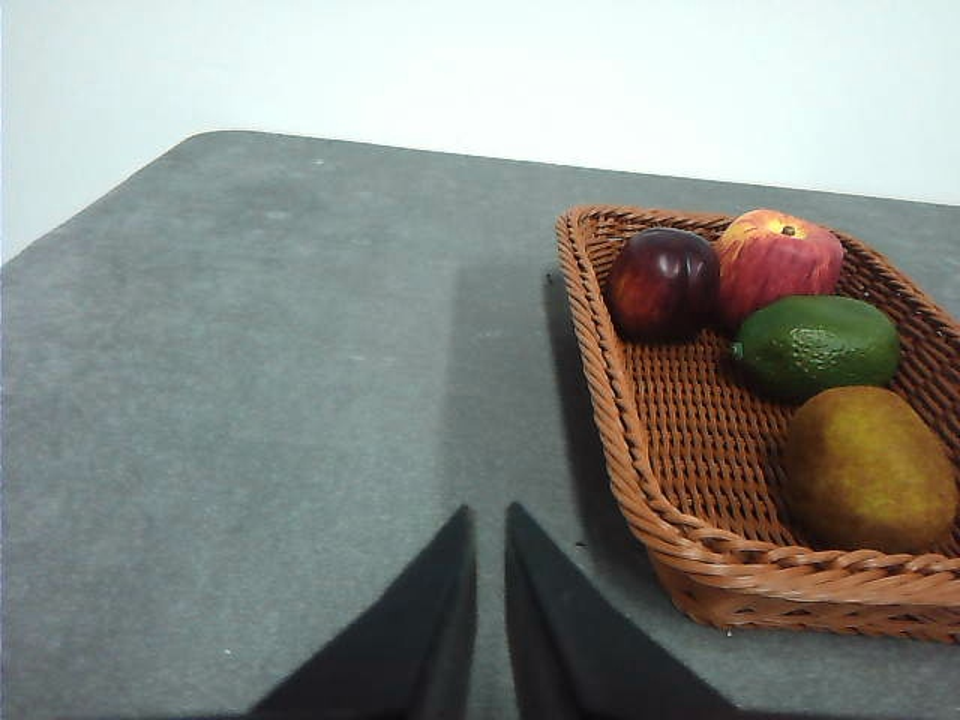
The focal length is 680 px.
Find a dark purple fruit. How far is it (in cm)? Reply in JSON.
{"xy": [663, 279], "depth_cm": 36.9}
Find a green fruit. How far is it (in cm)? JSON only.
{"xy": [818, 342], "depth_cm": 33.1}
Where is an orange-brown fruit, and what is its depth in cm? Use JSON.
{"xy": [870, 470], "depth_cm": 25.4}
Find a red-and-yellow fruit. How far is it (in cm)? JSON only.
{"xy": [779, 260], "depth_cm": 37.1}
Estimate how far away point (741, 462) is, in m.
0.317
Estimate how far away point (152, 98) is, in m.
0.671
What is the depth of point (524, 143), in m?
0.703
